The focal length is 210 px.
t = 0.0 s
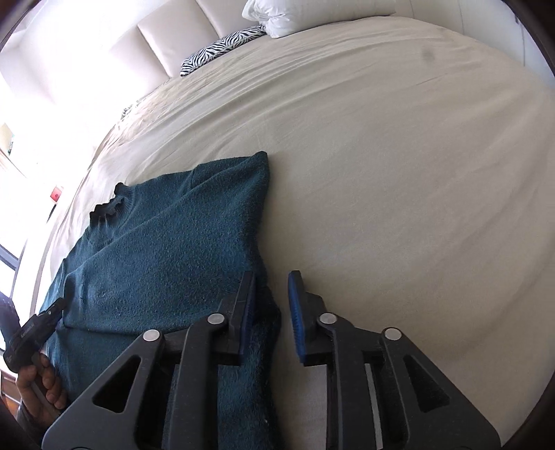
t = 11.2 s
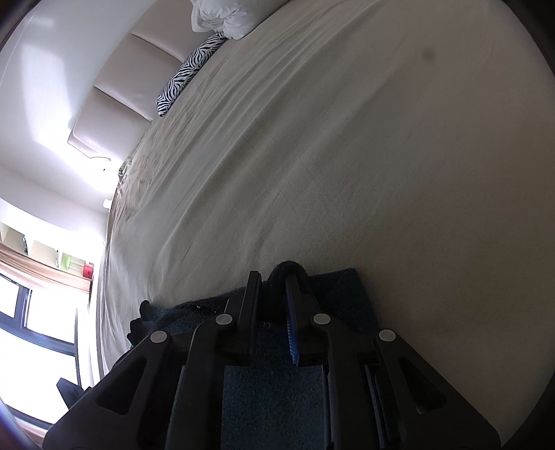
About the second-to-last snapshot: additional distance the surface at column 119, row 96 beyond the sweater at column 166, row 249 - 93.1 centimeters
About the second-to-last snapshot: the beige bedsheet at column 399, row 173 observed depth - 12.8 centimeters
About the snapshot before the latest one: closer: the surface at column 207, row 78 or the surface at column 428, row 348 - the surface at column 428, row 348
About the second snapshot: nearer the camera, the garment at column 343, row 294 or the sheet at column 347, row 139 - the garment
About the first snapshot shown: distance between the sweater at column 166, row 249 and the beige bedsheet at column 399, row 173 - 19.3 centimeters
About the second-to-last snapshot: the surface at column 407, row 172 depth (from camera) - 12.6 centimeters
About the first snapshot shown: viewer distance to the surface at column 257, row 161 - 18.3 centimeters
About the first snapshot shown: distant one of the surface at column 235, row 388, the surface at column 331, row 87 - the surface at column 331, row 87
